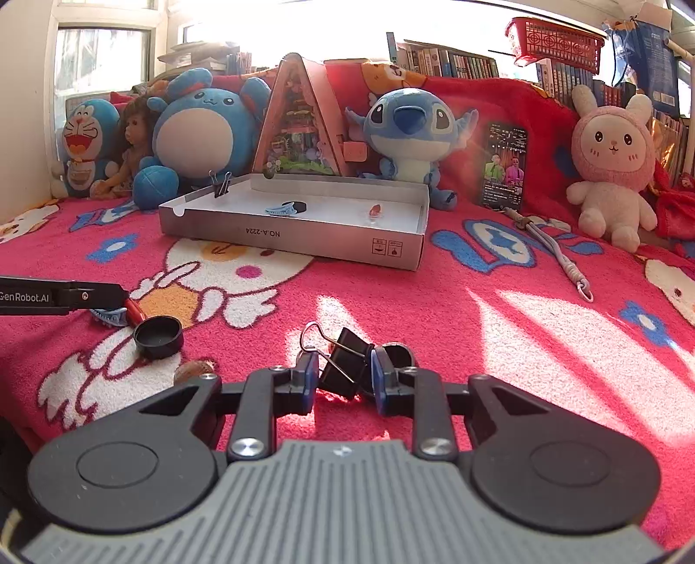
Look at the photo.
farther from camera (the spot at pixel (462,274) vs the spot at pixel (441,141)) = spot at pixel (441,141)
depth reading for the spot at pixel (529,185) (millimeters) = 480
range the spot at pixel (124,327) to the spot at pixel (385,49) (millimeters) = 626
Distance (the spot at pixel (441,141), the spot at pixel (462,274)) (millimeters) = 252
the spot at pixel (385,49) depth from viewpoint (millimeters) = 515
